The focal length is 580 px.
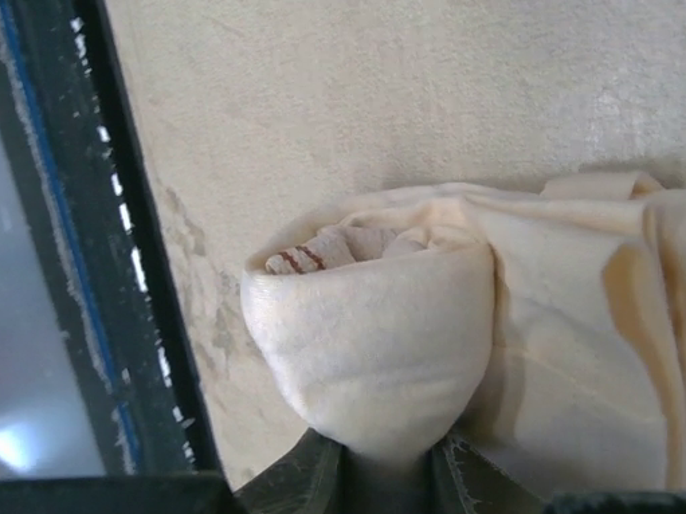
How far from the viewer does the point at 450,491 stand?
0.275ft

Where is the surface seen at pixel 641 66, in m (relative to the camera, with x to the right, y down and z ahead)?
(0.050, -0.032, 0.094)

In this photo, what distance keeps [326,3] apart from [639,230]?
91 millimetres

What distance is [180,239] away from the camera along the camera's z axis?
0.750 ft

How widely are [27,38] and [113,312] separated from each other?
4.93 inches

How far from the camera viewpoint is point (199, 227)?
21.6cm

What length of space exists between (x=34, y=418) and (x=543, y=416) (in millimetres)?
452

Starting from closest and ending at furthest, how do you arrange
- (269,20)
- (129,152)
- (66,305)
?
(269,20) → (129,152) → (66,305)

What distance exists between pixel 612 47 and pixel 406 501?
0.304 feet

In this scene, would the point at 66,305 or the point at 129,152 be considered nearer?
the point at 129,152

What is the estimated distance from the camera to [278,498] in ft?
0.27

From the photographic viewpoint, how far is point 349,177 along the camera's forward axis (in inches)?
6.01

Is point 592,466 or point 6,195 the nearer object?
point 592,466

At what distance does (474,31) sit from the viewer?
0.377 feet

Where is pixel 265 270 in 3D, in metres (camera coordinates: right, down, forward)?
(-0.016, 0.003, 0.124)

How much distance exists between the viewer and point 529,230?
0.10m

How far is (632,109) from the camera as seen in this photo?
0.318 feet

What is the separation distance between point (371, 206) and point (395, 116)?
0.02m

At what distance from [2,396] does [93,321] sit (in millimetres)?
277

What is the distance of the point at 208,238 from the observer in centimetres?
21.4

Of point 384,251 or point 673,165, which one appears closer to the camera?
point 673,165

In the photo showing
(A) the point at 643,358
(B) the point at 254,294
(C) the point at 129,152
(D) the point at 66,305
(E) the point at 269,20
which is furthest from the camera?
(D) the point at 66,305

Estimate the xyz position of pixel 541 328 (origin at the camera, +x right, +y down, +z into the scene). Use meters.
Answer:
(0.037, 0.013, 0.104)
